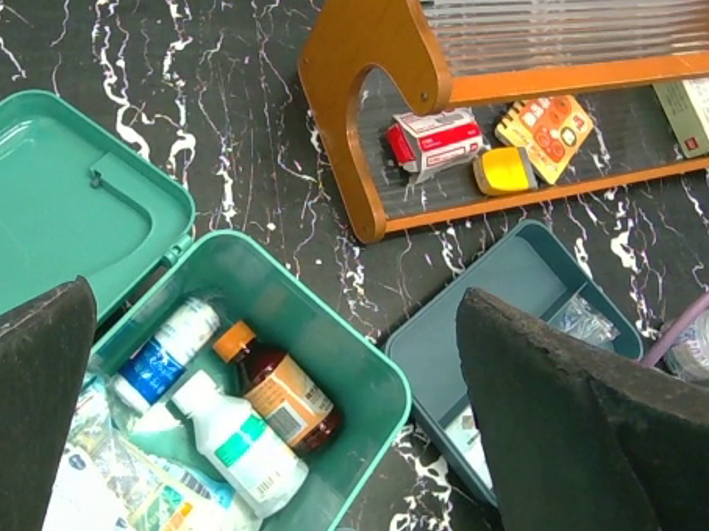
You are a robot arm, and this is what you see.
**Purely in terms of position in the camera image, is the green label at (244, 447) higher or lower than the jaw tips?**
Lower

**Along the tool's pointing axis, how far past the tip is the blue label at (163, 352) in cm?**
About 11.7 cm

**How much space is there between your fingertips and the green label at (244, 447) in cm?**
About 27.0 cm

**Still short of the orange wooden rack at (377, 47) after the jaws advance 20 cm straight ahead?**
Yes

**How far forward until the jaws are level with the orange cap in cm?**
About 12.8 cm

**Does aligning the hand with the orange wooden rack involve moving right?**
Yes

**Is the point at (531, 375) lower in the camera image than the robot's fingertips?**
Yes

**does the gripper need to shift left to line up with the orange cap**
Yes

